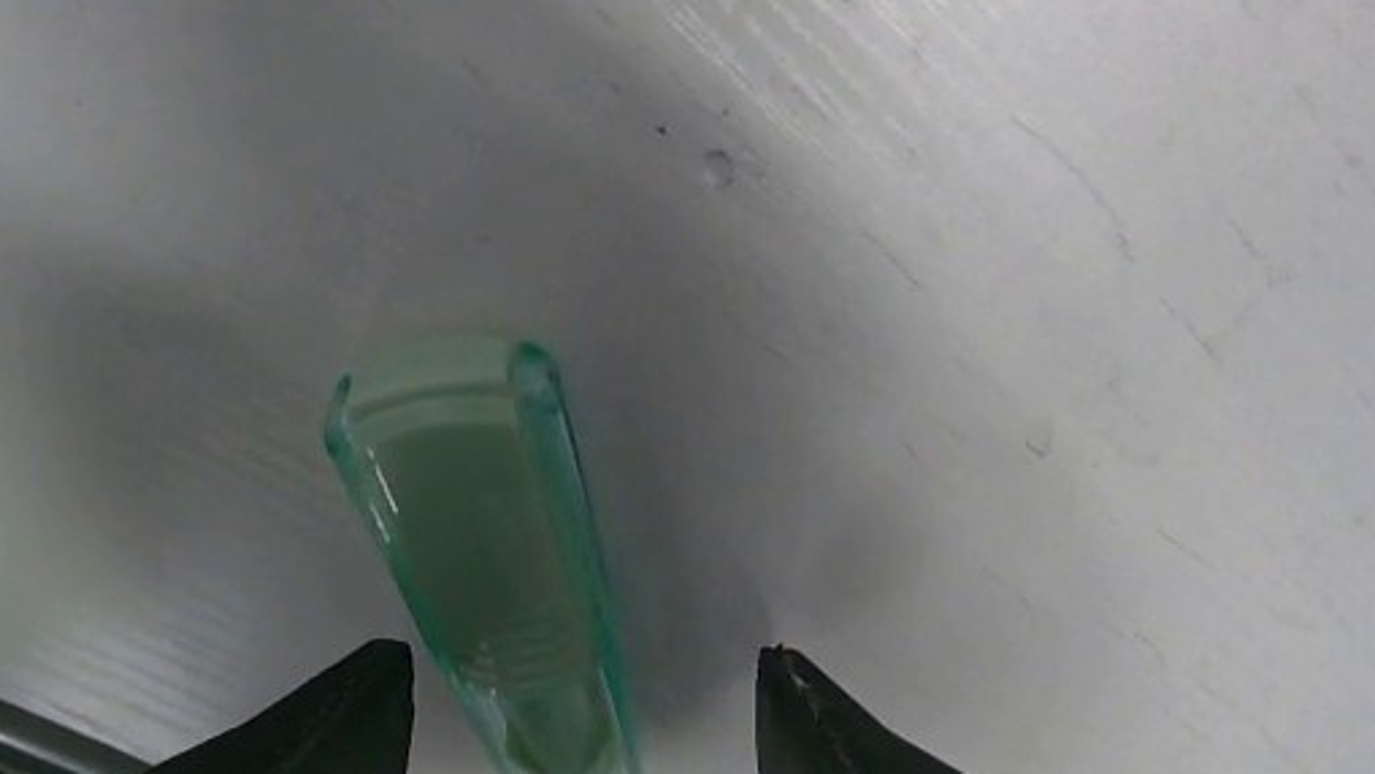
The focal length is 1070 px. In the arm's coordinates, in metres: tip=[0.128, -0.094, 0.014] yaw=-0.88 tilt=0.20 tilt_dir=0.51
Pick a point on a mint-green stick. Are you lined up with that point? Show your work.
Mint-green stick: pixel (488, 564)
Spot straight below the gripper: (577, 662)
Offset right in the image ≈ -0.011 m
Offset up in the image ≈ 0.023 m
Image right, in the arm's axes = (cos(yaw), sin(yaw)) = (cos(-0.88), sin(-0.88)) = (0.637, -0.771)
Image up, in the arm's axes = (-sin(yaw), cos(yaw)) = (0.771, 0.637)
Move = offset right × image right + offset up × image up = -0.011 × (0.637, -0.771) + 0.023 × (0.771, 0.637) = (0.011, 0.023) m
Goal = tip + move = (0.128, -0.094) + (0.011, 0.023) = (0.139, -0.071) m
Length of the move = √(0.011² + 0.023²) = 0.025 m
Lined up (within 0.02 m)? 0.025 ≥ 0.02, so no
